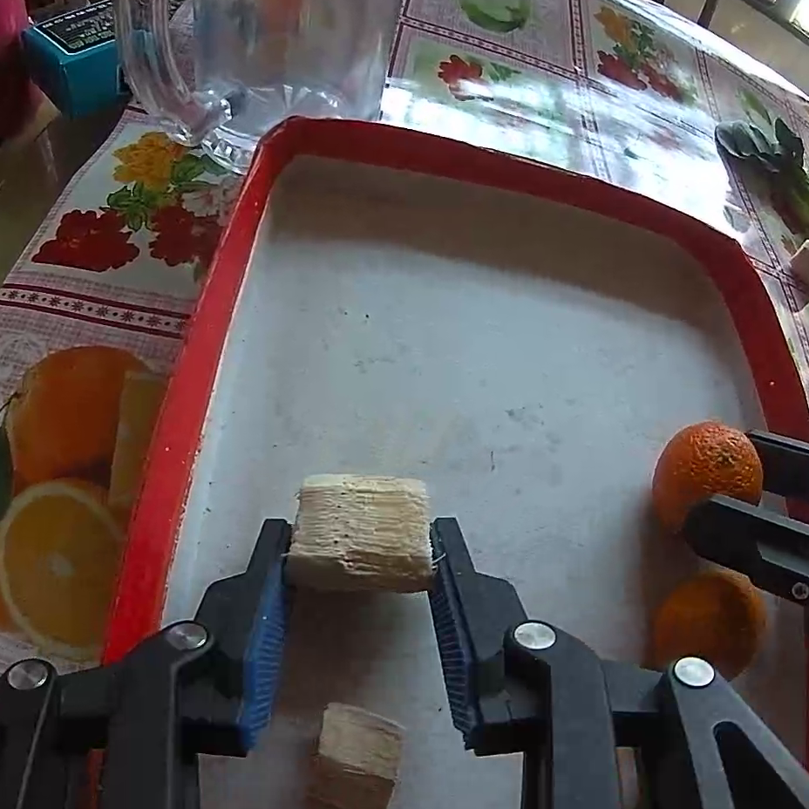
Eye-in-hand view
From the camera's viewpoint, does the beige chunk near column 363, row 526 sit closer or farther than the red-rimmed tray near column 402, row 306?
closer
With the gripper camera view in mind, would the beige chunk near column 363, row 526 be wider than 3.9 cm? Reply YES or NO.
NO
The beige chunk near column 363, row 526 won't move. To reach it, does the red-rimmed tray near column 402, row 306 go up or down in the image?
down
